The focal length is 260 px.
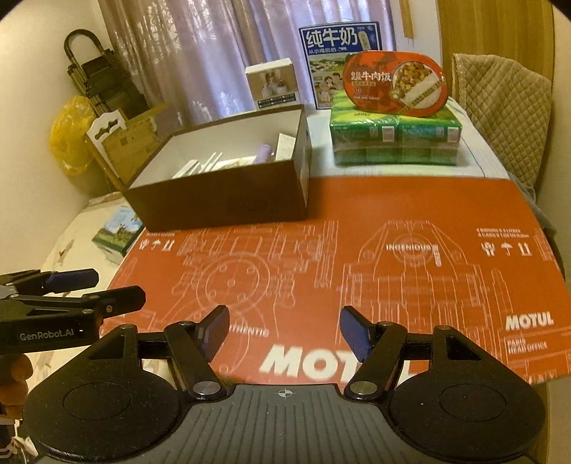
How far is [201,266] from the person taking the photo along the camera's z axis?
1.391 feet

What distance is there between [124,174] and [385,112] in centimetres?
143.2

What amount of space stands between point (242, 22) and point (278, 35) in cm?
23.1

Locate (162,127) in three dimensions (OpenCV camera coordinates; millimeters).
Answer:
(-630, -611, 1170)

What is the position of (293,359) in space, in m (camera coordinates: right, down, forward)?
(0.010, 0.130, 0.289)

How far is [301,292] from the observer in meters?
0.350

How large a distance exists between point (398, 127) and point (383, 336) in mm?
465

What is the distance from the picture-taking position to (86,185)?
1.418m

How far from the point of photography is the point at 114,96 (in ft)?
4.724

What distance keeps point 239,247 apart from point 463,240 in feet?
1.168

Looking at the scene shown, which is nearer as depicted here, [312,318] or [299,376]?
[299,376]

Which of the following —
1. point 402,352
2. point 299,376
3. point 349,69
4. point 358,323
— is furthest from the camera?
point 349,69

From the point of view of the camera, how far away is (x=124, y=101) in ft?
5.045

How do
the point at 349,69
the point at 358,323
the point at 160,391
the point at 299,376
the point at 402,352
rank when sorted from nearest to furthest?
the point at 160,391 < the point at 402,352 < the point at 358,323 < the point at 299,376 < the point at 349,69

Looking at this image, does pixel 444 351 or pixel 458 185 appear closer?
pixel 444 351

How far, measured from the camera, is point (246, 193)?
41.5 cm

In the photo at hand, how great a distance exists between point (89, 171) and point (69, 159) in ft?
0.657

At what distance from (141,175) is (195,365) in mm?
546

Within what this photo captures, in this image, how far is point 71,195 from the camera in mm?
1318

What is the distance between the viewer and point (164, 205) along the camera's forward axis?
455mm

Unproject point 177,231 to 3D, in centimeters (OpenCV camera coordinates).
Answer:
(-21.4, -3.1, 50.4)

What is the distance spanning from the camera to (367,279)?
1.116 ft

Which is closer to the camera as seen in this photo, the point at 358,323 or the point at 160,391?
the point at 160,391
